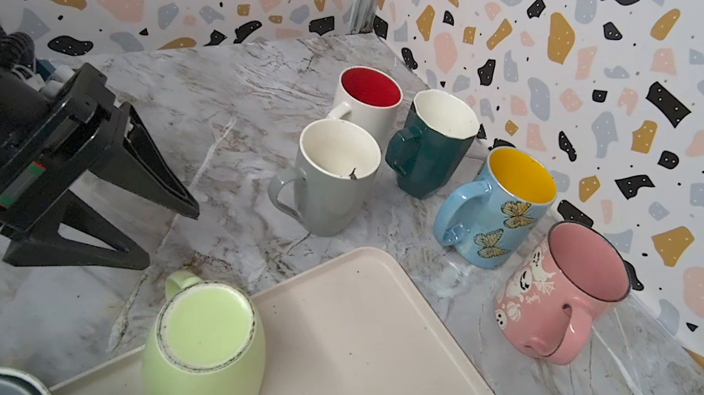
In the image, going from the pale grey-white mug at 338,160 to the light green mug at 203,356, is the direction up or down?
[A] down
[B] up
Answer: [A] down
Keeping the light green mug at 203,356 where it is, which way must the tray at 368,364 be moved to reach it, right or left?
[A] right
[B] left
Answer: [B] left
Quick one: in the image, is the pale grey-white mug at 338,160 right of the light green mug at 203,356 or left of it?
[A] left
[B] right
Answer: [B] right
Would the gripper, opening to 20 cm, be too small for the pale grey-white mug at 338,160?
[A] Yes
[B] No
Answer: [B] No
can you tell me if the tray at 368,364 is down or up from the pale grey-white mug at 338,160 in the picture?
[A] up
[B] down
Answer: [B] down
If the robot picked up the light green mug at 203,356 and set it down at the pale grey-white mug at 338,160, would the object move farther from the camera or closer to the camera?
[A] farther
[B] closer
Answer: [A] farther
